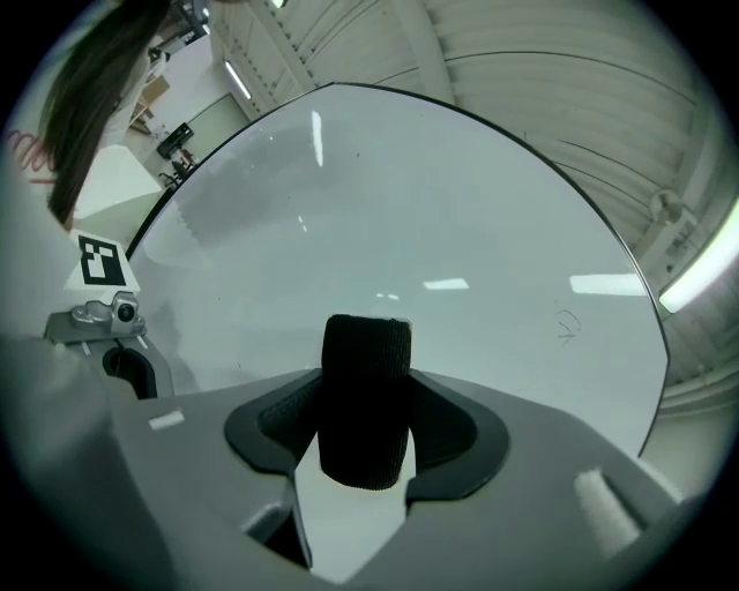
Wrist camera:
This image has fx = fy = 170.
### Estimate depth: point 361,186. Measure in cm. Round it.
18cm.

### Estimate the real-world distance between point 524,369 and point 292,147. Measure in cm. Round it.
42cm.

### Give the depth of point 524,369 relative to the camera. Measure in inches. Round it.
5in.

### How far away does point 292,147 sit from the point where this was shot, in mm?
220mm.

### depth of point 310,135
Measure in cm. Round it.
22cm.

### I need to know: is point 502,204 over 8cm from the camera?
Yes.

